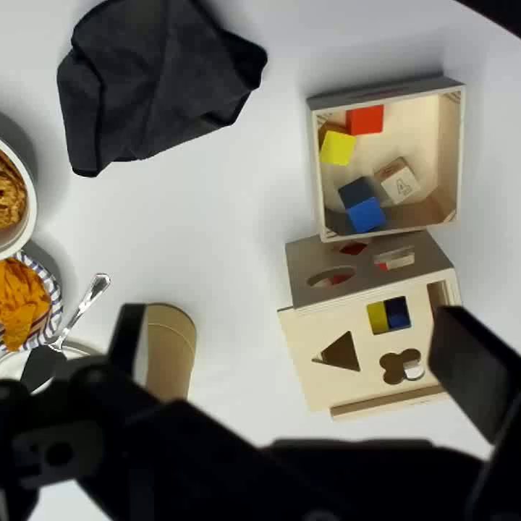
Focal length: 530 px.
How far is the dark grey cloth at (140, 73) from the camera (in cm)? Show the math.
Physical span ≈ 18.9 cm
Endpoints: (61, 102), (242, 38)
Span in pixels = √((242 − 61)² + (102 − 38)²) = 192 px
Depth = focal length × physical span / span in pixels = 530 × 18.9 / 192 = 52.2 cm
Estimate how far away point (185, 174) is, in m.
0.583
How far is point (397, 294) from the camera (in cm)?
46.8
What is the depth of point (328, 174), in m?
0.560
